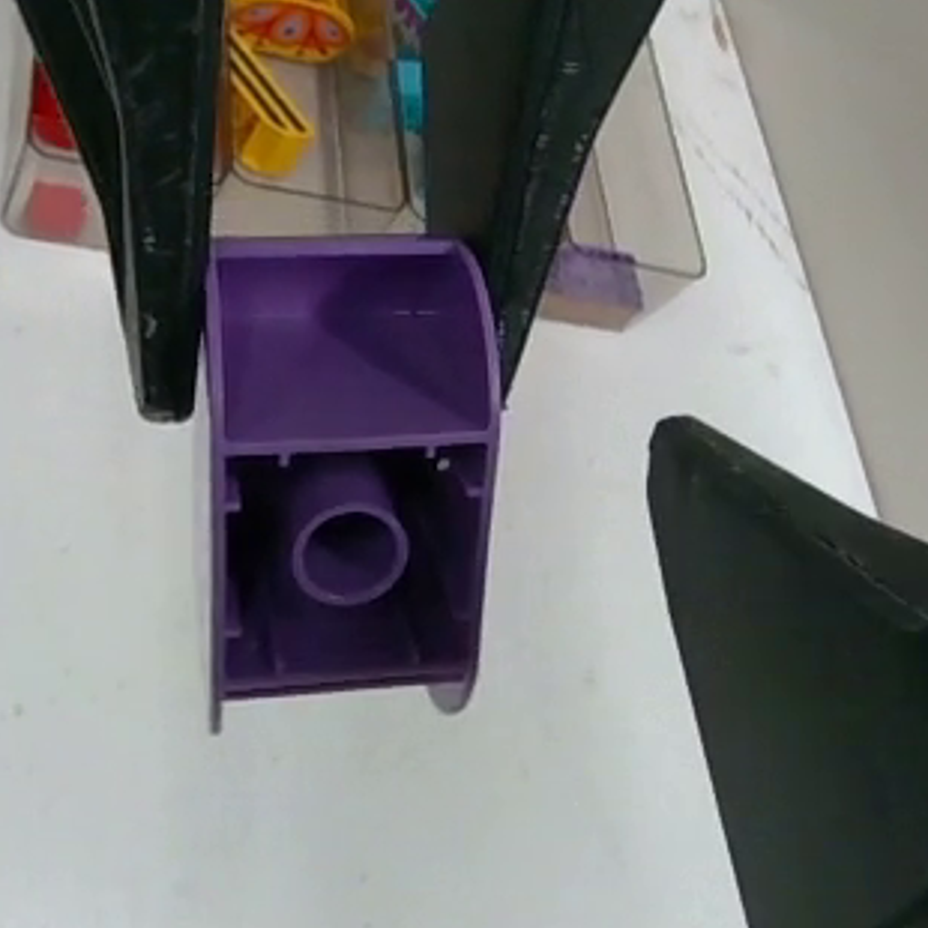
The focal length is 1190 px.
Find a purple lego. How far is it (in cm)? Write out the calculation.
Position in the image: (348, 348)
Edge pixels: (351, 241), (356, 687)
Span in the image = √((356 - 351)² + (687 - 241)²) = 446 px
True span ≈ 5.8 cm
Depth = focal length · true span / span in the image = 1190 · 5.8 / 446 = 15.5 cm
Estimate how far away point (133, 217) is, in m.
0.137
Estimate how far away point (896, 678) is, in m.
0.082
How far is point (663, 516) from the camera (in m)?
0.143
